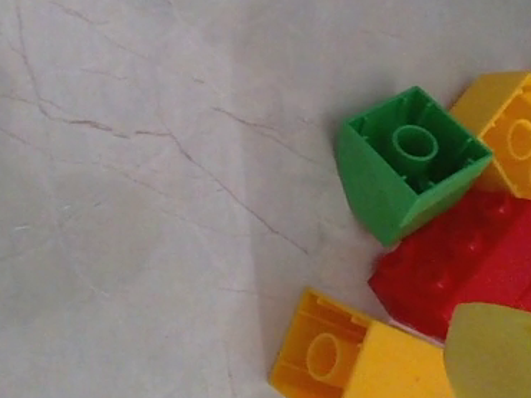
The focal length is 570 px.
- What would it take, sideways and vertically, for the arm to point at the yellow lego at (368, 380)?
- Right by 47 mm / down by 52 mm
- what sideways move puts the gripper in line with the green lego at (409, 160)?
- Right by 64 mm
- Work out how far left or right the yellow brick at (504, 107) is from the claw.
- Right by 98 mm
